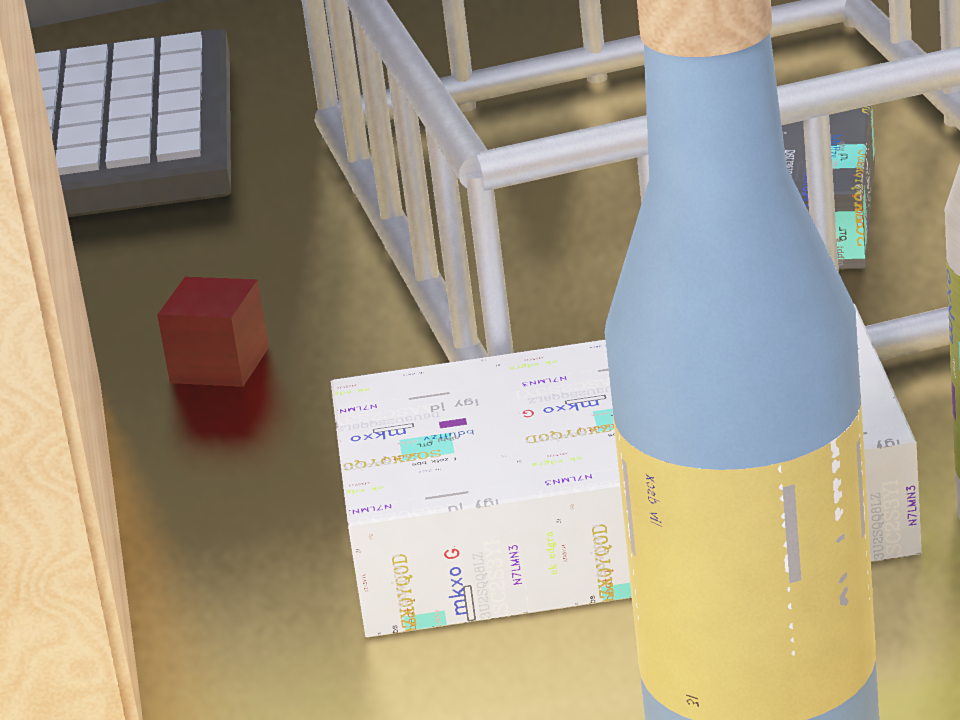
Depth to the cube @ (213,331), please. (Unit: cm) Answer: 101 centimeters.
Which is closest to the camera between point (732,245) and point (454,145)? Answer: Point (732,245).
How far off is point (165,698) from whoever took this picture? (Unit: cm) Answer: 87 centimeters.
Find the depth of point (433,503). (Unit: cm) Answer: 87 centimeters.
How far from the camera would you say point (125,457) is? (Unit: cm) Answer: 99 centimeters.
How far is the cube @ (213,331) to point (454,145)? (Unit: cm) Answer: 13 centimeters.
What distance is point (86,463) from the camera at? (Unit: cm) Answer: 79 centimeters.
